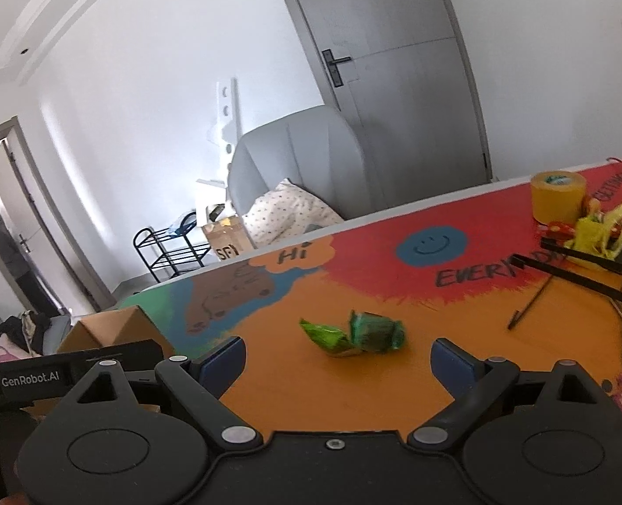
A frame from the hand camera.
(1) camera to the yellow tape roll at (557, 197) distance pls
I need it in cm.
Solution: about 31.0 centimetres
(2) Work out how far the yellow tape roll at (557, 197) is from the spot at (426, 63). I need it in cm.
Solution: about 162.5 centimetres
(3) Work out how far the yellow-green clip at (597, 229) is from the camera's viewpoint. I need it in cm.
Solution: about 24.5 centimetres
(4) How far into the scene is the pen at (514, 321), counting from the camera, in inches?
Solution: about 9.9 inches
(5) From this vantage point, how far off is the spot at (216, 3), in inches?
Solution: about 58.6 inches
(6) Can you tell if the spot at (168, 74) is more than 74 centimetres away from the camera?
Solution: yep
